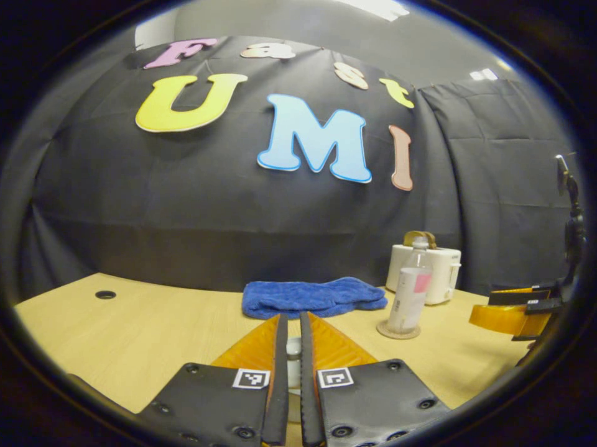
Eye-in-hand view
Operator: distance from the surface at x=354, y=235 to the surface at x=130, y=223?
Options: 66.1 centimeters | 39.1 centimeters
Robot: 66.1 centimeters
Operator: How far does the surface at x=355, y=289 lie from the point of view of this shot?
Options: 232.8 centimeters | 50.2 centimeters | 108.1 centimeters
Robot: 50.2 centimeters
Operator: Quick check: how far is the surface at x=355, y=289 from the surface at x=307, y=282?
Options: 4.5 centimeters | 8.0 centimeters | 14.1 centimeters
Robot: 14.1 centimeters
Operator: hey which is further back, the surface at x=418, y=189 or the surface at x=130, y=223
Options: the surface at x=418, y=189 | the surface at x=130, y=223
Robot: the surface at x=418, y=189
